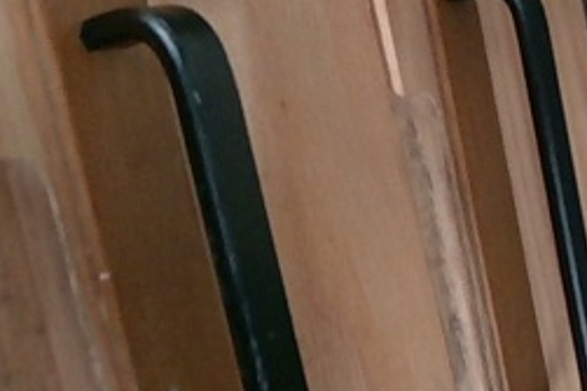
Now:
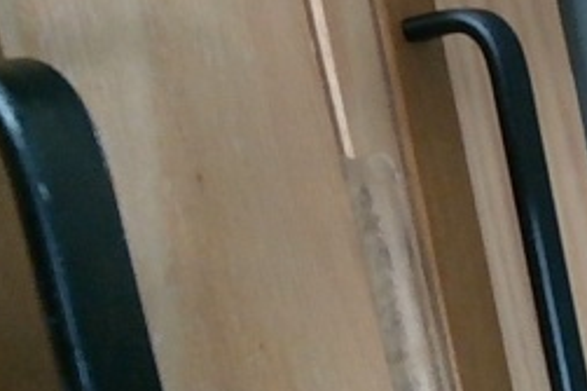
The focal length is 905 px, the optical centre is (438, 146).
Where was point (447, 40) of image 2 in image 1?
[480, 0]
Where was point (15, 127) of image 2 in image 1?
[175, 53]
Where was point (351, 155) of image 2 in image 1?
[400, 93]
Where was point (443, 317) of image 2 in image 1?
[473, 230]
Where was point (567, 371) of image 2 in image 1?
[577, 280]
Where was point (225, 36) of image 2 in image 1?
out of view
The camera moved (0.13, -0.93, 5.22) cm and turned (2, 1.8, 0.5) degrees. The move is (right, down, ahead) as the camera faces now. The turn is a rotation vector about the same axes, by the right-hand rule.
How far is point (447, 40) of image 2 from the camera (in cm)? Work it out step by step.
Match in image 1: (480, 0)
Lens distortion: small
Corrected for the turn = (480, 0) rotated by (-2, -1.8, -0.5) degrees = (450, 32)
Shift in y = 32 - 40 = -8 px, too small to triangulate
Depth: about 29.4 cm
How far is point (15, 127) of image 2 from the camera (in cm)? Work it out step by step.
Match in image 1: (175, 53)
Lens distortion: small
Corrected for the turn = (175, 53) rotated by (-2, -1.8, -0.5) degrees = (144, 87)
Shift in x = 144 - 15 = 129 px
Pixels from centre = 144 - 438 = -294 px
Depth = (focal length * move right - pixels from centre * move ahead) / shift = (905 * 0.13 - (-294) * 5.22) / 129 = (117.65 - (-1534.68)) / 129 = 1652.33 / 129 = 12.8 cm
